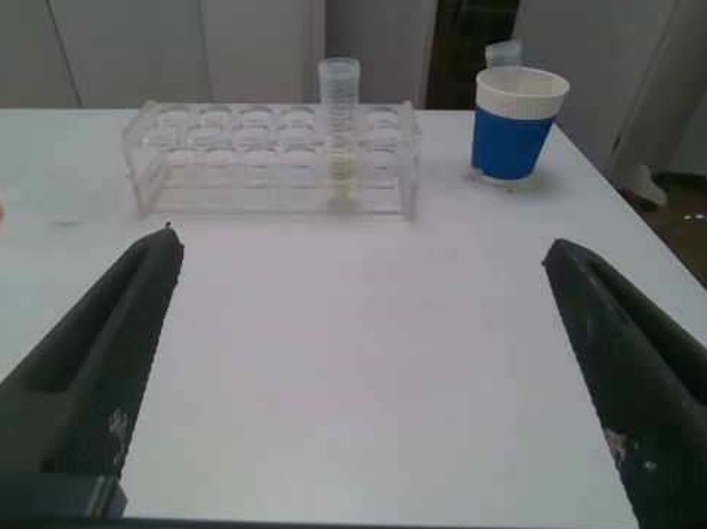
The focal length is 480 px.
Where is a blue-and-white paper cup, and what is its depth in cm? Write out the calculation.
Location: (515, 115)
Endpoints: (516, 180), (523, 68)
Size in pixels = sqrt((523 - 516)^2 + (180 - 68)^2) = 112 px
Real size ≈ 10.2 cm
Depth = focal length * real size / size in pixels = 480 * 10.2 / 112 = 43.7 cm
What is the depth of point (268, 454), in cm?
24.9
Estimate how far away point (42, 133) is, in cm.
55.8
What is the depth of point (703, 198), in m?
1.719
